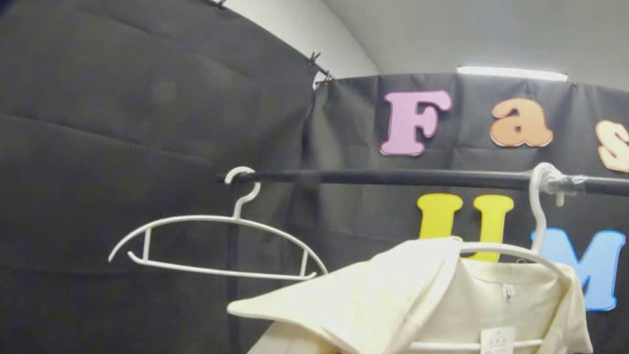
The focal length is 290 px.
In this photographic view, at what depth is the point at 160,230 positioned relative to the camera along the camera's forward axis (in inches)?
27.64

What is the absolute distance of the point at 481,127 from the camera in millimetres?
943

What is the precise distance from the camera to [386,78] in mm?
1238

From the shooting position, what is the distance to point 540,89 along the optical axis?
0.861m

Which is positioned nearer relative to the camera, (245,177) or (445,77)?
(245,177)

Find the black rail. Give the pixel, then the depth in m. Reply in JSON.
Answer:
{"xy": [456, 178], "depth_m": 0.279}

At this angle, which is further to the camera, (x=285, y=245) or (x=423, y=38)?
(x=423, y=38)

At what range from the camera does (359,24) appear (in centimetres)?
210.2

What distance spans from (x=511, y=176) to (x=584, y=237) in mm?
788

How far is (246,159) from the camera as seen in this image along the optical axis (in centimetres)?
100.7

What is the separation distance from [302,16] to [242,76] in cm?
94.5

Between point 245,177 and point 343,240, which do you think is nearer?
point 245,177

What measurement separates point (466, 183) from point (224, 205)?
78.2cm

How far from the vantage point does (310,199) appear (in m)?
1.112

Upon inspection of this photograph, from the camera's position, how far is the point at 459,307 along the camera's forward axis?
166 millimetres

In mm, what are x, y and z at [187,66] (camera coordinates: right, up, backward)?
(-426, 425, -824)

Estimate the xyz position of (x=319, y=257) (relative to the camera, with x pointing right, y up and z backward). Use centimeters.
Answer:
(1.6, -32.8, -99.8)

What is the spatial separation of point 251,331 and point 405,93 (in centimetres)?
121.3

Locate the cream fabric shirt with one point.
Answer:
(402,313)
